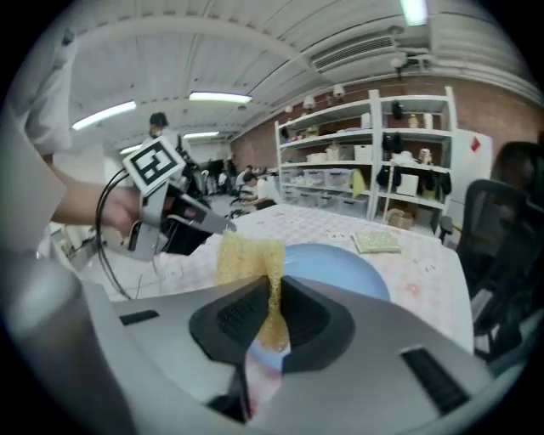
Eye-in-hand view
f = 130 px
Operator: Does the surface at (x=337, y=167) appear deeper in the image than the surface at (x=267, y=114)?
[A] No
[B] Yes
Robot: A
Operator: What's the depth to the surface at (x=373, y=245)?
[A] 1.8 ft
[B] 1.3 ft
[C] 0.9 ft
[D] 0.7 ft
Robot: C
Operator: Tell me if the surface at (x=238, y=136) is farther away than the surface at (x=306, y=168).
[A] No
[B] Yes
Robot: B
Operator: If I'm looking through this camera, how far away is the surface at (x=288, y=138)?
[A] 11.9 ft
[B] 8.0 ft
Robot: B
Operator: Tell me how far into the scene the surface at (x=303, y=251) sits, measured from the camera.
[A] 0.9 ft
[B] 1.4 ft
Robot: A
